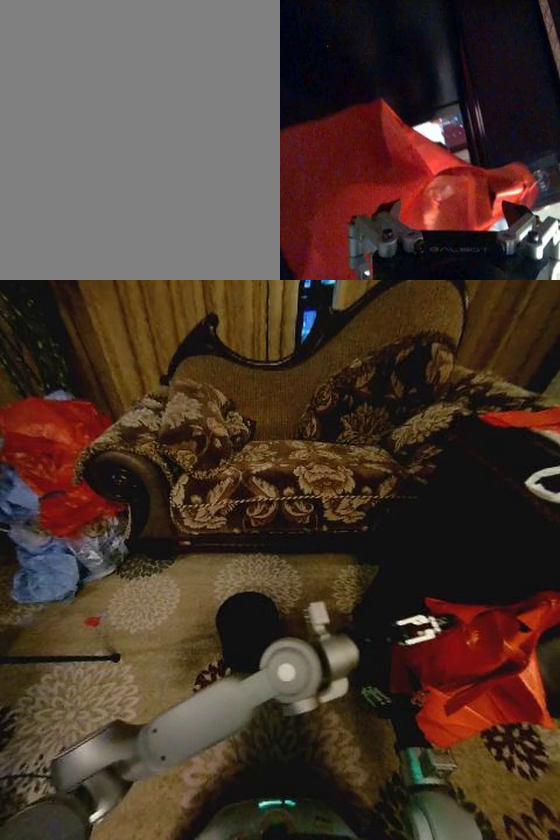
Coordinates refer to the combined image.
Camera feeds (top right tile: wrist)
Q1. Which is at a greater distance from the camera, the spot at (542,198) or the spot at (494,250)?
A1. Probably the spot at (542,198).

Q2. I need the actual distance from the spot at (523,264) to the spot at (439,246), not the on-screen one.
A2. Just about 0.050 meters.

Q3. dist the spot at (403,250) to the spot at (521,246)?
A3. Roughly 0.072 meters in a straight line.

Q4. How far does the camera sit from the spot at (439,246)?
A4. Estimated at 0.133 meters.

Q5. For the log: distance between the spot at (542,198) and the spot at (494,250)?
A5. Approximately 0.292 meters.

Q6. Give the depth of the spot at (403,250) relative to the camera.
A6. Roughly 0.130 meters.

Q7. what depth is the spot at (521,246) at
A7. It's roughly 0.130 meters from the lens.

